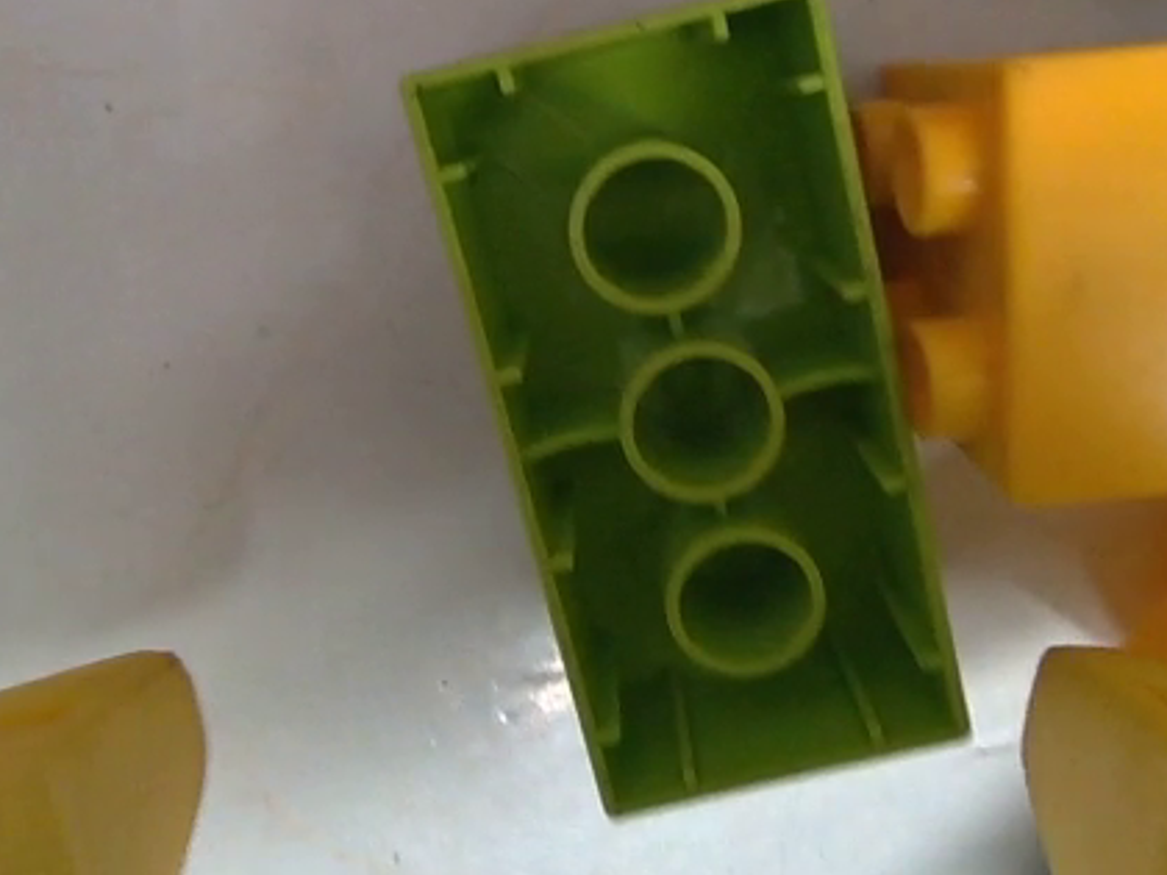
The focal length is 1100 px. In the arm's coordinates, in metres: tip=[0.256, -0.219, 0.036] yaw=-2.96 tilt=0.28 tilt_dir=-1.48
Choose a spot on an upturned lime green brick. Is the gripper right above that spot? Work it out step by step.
Upturned lime green brick: pixel (676, 429)
Where the gripper would land: (611, 707)
Offset right in the image ≈ 0.006 m
Offset up in the image ≈ 0.024 m
Image right, in the arm's axes = (cos(yaw), sin(yaw)) = (cos(-2.96), sin(-2.96)) = (-0.984, -0.181)
Image up, in the arm's axes = (-sin(yaw), cos(yaw)) = (0.181, -0.984)
Move = offset right · image right + offset up · image up = 0.006 · (-0.984, -0.181) + 0.024 · (0.181, -0.984) = (-0.002, -0.025) m
New position = tip + move = (0.256, -0.219) + (-0.002, -0.025) = (0.254, -0.244) m
Distance to move = √((-0.002)² + (-0.025)²) = 0.025 m
Lined up (within 0.02 m)? 0.025 ≥ 0.02, so no
